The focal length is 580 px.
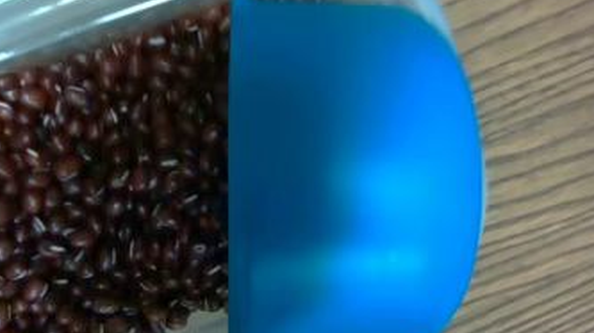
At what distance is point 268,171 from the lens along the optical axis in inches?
3.77

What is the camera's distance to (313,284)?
103 millimetres

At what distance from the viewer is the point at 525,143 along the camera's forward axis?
0.25 meters

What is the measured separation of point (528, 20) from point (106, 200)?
18.3cm

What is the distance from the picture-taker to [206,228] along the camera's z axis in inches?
6.78

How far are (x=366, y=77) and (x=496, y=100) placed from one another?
0.16 metres

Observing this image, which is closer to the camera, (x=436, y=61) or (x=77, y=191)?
(x=436, y=61)

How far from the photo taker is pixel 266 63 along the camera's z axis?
10.4 centimetres

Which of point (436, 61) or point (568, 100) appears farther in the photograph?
point (568, 100)

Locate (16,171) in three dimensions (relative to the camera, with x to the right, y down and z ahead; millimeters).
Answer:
(-74, 1, 146)

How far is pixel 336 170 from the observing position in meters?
0.10

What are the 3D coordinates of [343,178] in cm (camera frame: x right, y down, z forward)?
(0.8, 0.2, 9.9)

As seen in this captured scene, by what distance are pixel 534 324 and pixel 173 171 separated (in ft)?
0.63

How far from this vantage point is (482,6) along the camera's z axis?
237 mm

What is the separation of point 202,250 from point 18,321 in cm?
5.5

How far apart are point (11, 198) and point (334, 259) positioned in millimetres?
94

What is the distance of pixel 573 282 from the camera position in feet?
0.89

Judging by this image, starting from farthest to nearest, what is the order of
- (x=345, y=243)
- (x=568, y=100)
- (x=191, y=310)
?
(x=568, y=100)
(x=191, y=310)
(x=345, y=243)

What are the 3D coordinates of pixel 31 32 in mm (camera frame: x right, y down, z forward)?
(-63, -32, 133)

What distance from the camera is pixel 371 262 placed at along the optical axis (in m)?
0.10

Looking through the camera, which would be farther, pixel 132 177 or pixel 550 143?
pixel 550 143

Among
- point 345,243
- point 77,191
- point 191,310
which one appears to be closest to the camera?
point 345,243

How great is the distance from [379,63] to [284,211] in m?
0.03
